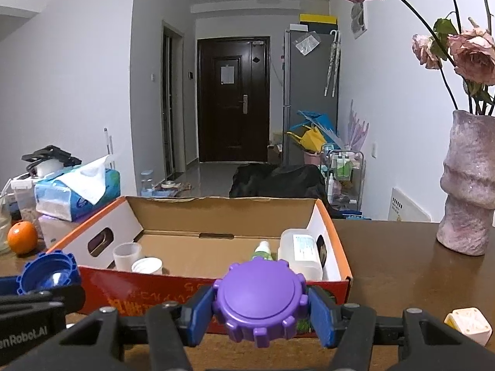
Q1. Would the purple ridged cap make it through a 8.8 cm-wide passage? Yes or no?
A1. yes

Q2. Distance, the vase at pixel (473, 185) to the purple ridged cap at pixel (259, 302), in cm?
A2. 42.7 cm

